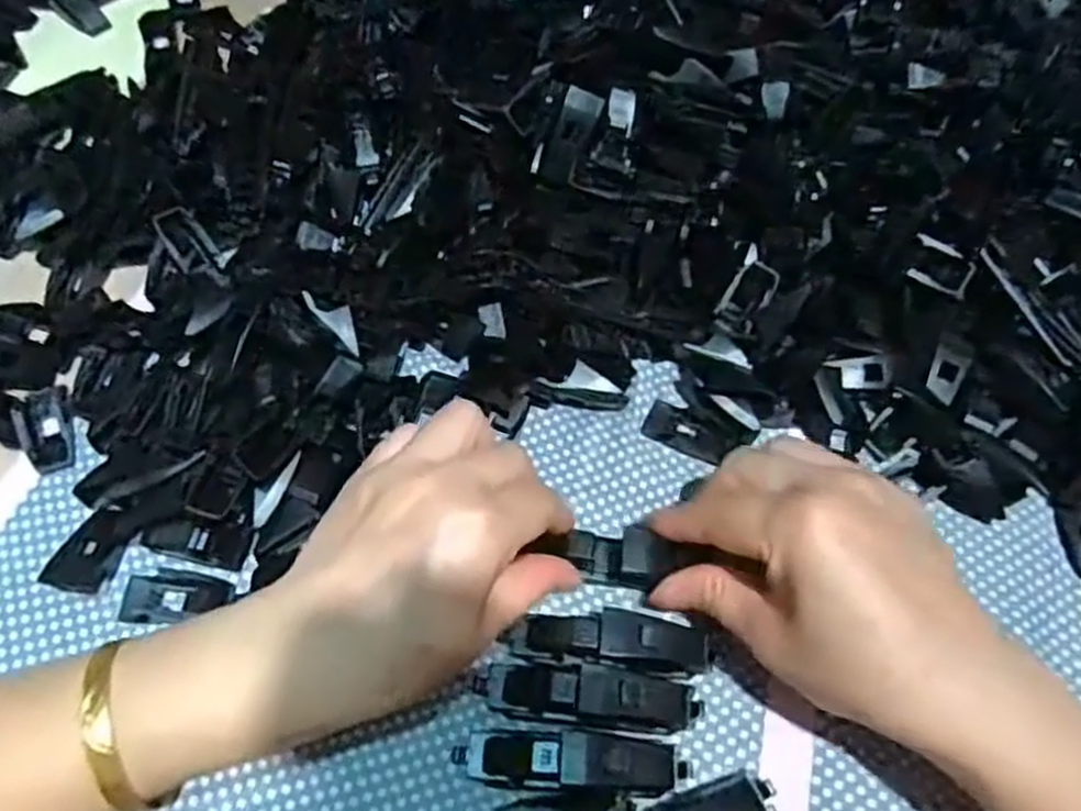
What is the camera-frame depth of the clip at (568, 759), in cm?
29.1
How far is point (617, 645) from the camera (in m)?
0.300
